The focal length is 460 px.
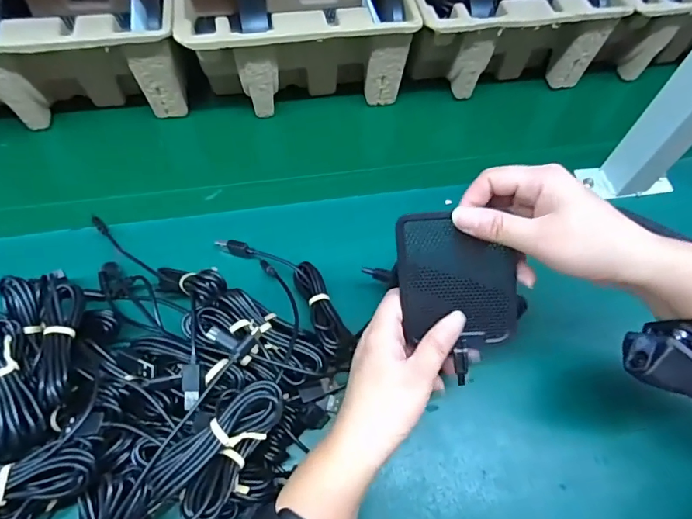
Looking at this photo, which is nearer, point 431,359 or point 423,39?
point 431,359

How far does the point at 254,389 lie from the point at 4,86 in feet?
1.256

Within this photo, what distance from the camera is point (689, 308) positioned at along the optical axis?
26.7 centimetres

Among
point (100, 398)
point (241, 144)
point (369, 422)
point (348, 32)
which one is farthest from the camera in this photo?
point (241, 144)

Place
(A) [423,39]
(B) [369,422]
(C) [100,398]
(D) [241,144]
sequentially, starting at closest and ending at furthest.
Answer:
(B) [369,422] < (C) [100,398] < (A) [423,39] < (D) [241,144]

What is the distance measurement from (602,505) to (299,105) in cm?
48.4

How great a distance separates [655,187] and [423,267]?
0.343 meters

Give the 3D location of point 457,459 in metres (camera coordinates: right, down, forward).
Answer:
(0.084, 0.149, 0.346)

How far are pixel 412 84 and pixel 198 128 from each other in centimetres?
25.2

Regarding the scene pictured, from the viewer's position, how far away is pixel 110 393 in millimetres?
318

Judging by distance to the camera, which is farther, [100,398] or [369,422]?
[100,398]

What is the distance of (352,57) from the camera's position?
0.484 meters

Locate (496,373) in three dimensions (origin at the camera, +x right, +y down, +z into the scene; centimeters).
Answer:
(12.7, 9.5, 38.6)

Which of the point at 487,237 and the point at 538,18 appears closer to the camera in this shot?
the point at 487,237

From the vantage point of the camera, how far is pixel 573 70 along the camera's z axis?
52.5 cm

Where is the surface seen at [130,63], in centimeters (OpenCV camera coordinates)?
(-20.0, -18.3, 43.8)

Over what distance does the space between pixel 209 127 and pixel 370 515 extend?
0.427 metres

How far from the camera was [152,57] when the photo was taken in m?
0.435

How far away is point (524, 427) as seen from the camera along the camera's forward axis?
0.362m

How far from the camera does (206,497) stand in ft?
0.883

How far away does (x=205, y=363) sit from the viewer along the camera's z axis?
33.0 cm

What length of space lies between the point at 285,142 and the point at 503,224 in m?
0.361

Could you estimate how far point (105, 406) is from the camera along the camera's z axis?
312mm
